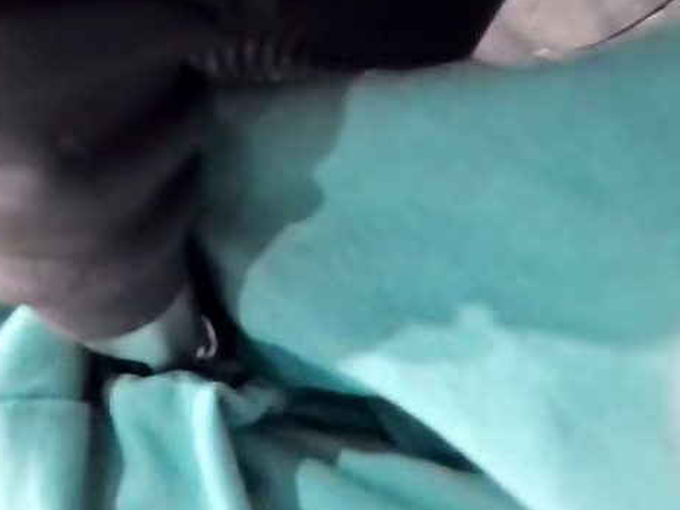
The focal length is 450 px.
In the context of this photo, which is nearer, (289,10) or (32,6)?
(32,6)

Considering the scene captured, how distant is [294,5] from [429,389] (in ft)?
0.238

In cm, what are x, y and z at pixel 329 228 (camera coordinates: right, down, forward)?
(-0.2, -0.5, 8.2)

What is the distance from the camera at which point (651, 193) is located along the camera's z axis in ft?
0.231

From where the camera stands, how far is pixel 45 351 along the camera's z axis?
0.083m

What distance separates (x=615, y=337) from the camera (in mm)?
69

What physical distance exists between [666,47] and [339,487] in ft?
0.276

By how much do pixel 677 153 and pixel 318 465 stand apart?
7.2 centimetres

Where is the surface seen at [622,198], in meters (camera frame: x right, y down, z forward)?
(0.040, -0.008, 0.071)

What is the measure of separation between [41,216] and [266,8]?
0.048m

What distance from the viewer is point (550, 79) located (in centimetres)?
7.8

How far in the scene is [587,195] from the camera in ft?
0.239

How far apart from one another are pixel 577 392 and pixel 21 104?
0.281 feet

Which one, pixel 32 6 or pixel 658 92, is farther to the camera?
pixel 658 92

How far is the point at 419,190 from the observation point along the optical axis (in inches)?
3.15

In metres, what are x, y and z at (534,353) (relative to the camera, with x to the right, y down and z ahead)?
(0.030, 0.015, 0.072)

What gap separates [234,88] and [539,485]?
0.085 metres

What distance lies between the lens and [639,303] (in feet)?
0.227

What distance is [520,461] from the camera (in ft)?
0.224

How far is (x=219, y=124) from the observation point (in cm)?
8.7
